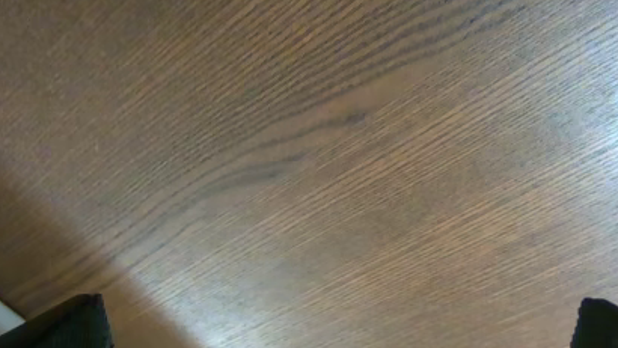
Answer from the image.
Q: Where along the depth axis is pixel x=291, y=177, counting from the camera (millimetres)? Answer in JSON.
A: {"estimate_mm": 238}
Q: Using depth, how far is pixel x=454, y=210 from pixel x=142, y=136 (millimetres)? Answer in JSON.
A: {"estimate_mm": 154}
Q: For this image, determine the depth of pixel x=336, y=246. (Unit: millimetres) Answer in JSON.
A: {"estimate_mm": 257}
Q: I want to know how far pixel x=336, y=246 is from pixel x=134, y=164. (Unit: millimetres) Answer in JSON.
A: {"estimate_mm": 109}
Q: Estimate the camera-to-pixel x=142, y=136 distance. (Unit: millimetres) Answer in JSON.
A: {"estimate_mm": 236}
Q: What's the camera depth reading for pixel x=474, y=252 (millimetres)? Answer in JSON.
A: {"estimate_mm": 248}
